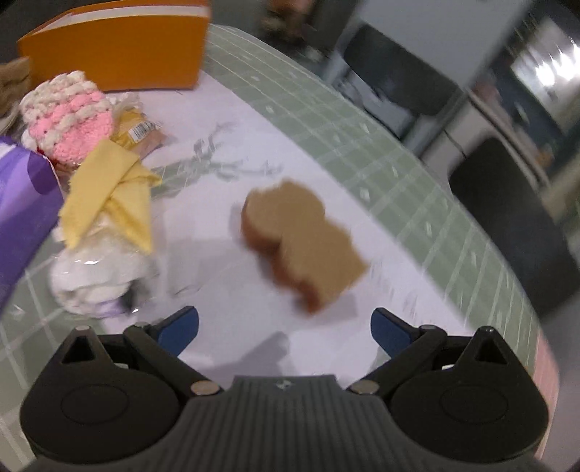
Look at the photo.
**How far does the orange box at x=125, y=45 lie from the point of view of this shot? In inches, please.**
9.3 inches

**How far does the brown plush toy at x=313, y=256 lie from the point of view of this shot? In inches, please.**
8.5 inches

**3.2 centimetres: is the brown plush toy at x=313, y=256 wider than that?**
yes

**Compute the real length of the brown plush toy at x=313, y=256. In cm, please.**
11.3 centimetres

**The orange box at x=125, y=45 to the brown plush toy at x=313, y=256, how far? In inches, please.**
14.0 inches

